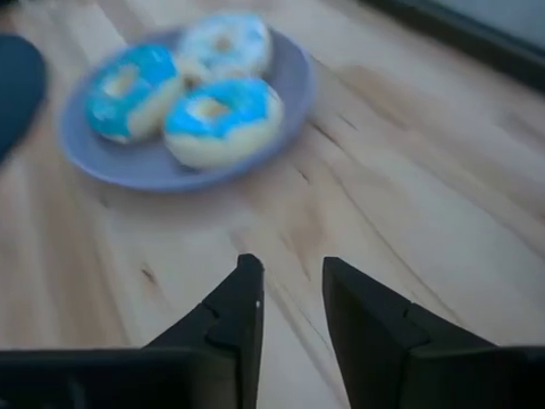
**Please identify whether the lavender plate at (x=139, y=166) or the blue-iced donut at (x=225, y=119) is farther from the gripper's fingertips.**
the lavender plate

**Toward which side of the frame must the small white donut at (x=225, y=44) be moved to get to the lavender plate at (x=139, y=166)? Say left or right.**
left

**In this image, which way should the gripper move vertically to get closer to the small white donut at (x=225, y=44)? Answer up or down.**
up

